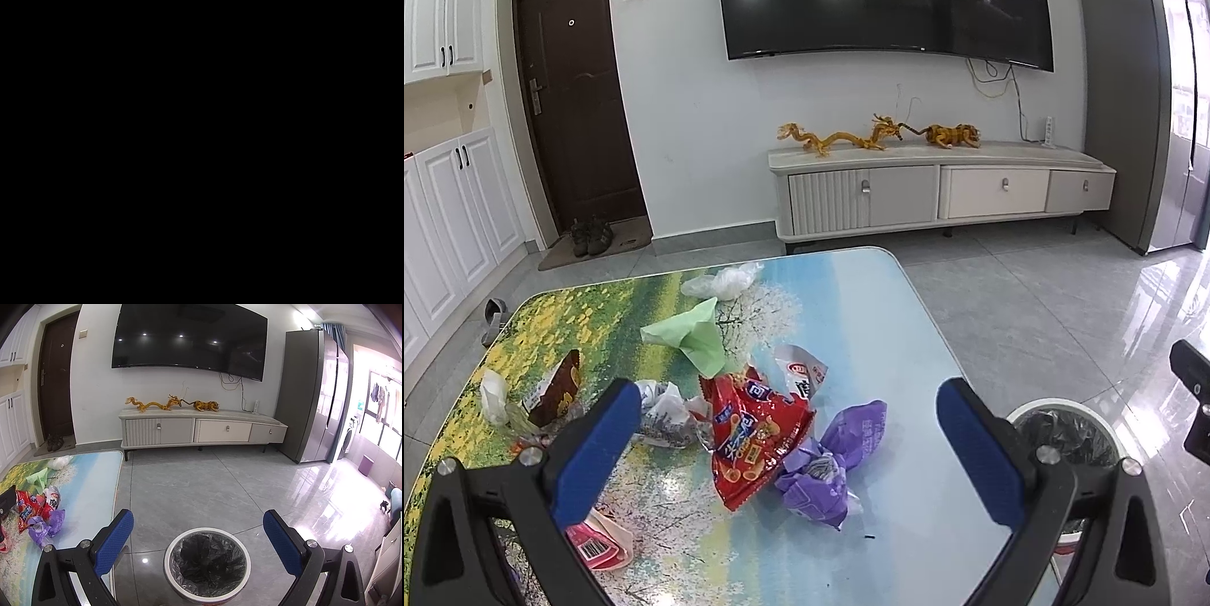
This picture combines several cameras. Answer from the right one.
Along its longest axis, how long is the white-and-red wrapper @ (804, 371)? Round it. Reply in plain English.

5 cm.

